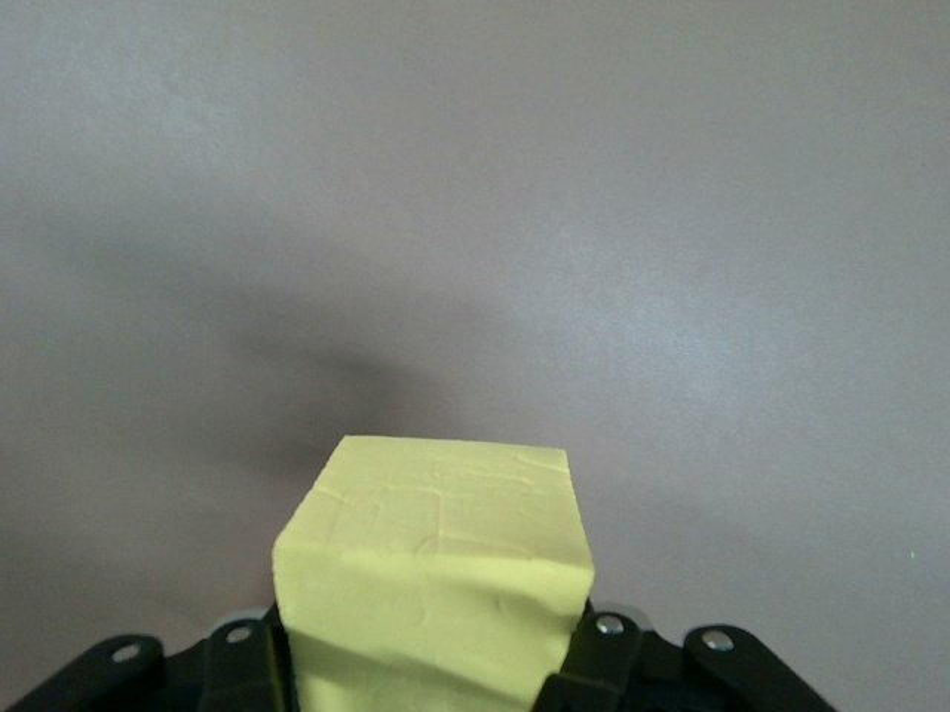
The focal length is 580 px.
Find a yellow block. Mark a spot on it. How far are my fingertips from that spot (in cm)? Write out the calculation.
Where the fingertips would meet: at (440, 567), depth ≈ 16.4 cm
Yellow block: at (434, 570), depth ≈ 10.8 cm
Forward = object depth − fingertip depth = 10.8 − 16.4 = -5.6 cm
Right of the fingertips ≈ 0.2 cm
Down from the fingertips ≈ -2.0 cm
Total distance = √(forward² + right² + down²) = √((-5.6)² + 0.2² + (-2.0)²) = 5.9 cm
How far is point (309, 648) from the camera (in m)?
0.116
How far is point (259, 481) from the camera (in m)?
0.309
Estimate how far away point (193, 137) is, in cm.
29.0
